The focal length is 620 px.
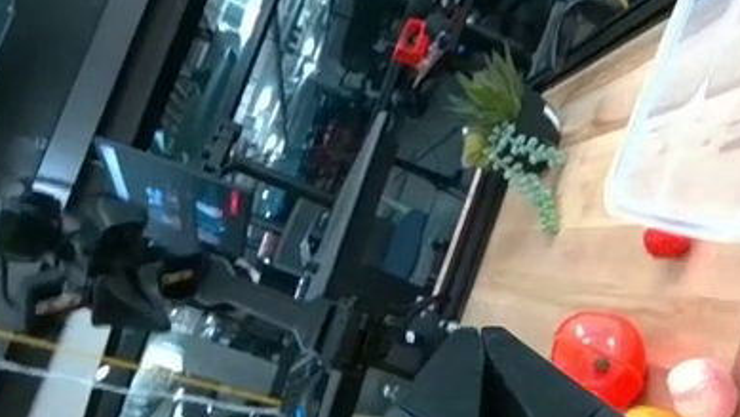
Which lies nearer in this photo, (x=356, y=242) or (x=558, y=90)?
(x=558, y=90)

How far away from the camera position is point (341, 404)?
1168 mm

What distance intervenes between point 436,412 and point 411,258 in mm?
3430

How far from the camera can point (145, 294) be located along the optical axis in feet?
2.132

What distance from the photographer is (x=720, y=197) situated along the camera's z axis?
1.137 feet

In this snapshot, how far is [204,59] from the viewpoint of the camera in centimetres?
390.3

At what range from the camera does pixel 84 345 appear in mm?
3495

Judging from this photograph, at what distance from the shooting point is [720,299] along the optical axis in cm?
31.5

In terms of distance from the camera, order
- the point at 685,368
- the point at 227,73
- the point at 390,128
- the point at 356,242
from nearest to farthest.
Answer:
1. the point at 685,368
2. the point at 356,242
3. the point at 390,128
4. the point at 227,73

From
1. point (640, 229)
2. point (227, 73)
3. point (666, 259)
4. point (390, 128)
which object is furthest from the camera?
point (227, 73)

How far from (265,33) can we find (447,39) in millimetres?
1552

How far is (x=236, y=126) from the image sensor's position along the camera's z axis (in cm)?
391.3

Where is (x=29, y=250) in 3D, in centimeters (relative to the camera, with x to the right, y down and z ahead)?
(-31.9, 4.0, 61.0)

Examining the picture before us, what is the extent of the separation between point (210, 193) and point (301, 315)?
2.451ft

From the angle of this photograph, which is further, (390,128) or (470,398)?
(390,128)

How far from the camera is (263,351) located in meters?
3.553

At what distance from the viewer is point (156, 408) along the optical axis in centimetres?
368.9

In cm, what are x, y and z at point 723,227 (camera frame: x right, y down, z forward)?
(12.4, 0.6, 20.6)

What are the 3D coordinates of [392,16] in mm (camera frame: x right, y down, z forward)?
(155, -1200, 3957)

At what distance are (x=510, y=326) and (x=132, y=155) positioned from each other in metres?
1.094

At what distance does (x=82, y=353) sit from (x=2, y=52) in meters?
1.640

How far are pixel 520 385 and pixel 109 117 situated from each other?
3.925m

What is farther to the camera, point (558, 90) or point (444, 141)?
point (444, 141)
